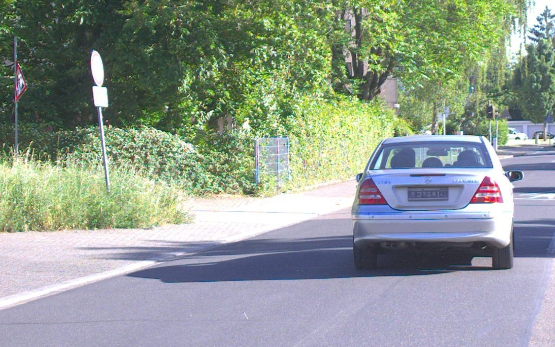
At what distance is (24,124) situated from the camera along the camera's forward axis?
35.9m

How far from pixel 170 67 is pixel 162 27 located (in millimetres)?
1728

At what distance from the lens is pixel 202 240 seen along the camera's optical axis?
25960 millimetres

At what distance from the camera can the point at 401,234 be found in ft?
52.9

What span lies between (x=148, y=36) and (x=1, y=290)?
747 inches

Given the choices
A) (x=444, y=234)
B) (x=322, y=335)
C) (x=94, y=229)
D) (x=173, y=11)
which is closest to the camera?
(x=322, y=335)

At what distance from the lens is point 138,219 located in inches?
1052

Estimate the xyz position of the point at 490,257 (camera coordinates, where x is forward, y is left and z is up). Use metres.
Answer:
(16.83, -2.18, -0.86)

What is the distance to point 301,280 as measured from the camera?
17.6 m

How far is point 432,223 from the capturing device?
1607 centimetres

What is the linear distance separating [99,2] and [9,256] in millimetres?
15337

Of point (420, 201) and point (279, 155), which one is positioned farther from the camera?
point (279, 155)

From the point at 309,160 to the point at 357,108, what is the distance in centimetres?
1136

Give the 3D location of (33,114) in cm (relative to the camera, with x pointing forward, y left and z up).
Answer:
(3632, 538, 130)

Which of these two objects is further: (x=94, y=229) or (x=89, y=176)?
(x=89, y=176)

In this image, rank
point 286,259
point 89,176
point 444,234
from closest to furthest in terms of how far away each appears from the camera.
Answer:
point 444,234, point 286,259, point 89,176

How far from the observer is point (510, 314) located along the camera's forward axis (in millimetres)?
13705

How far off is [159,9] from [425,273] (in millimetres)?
16662

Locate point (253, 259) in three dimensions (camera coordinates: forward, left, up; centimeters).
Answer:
(2147, 31, -111)

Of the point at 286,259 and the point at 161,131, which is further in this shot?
the point at 161,131

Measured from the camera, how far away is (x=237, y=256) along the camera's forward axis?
22140 millimetres

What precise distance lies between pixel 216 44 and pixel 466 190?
64.1 ft

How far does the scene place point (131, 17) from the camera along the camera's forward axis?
110ft
